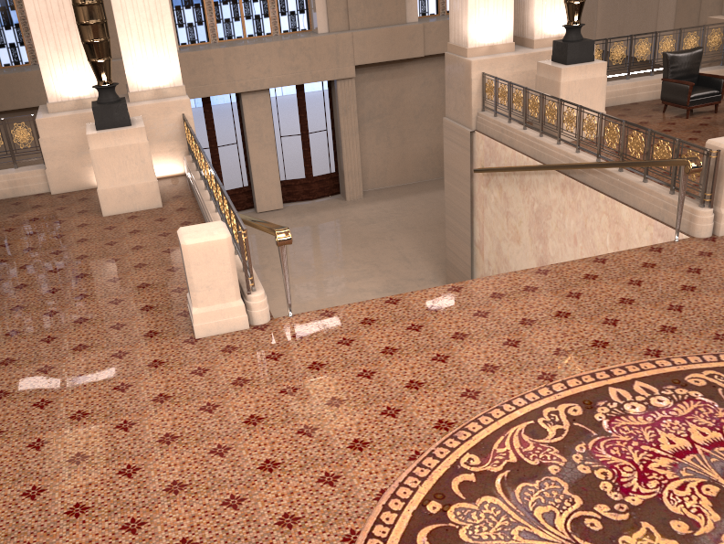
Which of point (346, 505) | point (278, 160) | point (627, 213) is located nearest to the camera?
point (346, 505)

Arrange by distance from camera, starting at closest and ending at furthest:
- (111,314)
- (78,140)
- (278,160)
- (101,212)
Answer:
(111,314) → (101,212) → (78,140) → (278,160)

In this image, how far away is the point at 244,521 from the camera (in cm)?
432

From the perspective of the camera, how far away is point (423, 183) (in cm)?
1996

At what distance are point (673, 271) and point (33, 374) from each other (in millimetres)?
5317

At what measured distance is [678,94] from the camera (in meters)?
11.7

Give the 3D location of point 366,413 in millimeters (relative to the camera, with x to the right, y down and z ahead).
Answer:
(31, 932, 5242)

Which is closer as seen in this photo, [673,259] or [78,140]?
[673,259]

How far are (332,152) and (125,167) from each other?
32.8 feet

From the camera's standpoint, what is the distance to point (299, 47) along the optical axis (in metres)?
17.5

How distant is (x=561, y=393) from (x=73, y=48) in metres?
7.91

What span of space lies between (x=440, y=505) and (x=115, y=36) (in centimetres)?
1472

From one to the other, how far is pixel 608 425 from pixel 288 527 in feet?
6.87

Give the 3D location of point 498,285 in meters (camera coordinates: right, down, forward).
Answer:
(1.17, 0.12, 6.96)

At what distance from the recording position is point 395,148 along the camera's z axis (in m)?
19.6

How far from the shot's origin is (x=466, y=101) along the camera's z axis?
12.0 m

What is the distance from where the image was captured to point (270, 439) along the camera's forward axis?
5.04 meters

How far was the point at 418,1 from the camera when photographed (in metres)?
18.9

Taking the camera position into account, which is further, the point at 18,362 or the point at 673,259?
the point at 673,259

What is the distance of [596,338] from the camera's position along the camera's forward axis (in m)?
5.96

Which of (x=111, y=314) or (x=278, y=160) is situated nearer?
(x=111, y=314)

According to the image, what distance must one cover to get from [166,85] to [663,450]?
8.29m

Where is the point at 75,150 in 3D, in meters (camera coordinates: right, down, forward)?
(-3.69, -1.55, 10.49)
